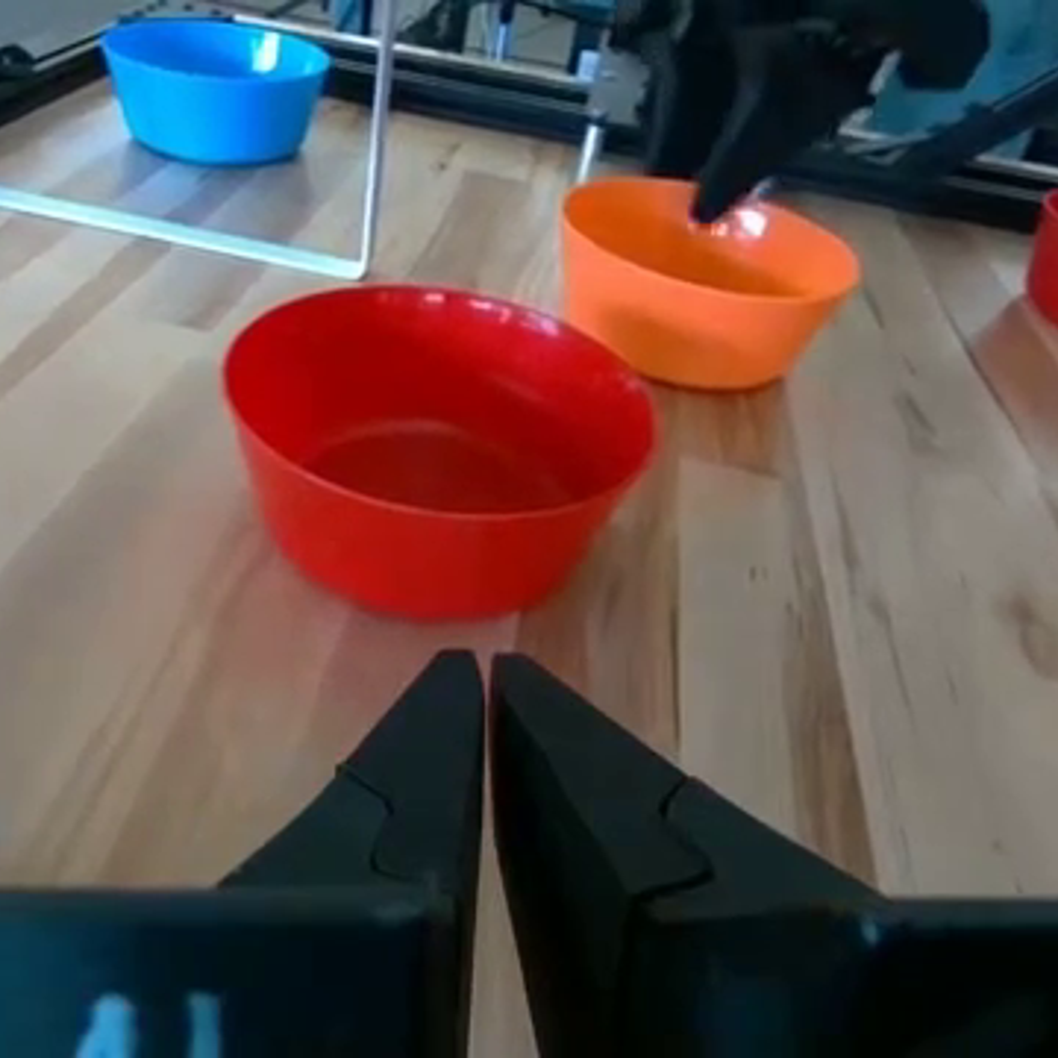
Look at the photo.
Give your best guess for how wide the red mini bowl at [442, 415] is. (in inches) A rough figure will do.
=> About 4in
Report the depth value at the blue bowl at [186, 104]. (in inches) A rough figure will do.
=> About 19in
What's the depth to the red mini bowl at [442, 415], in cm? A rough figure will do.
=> About 32cm
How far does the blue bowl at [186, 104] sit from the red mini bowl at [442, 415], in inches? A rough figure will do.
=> About 11in
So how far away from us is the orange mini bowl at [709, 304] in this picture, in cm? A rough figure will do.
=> About 35cm
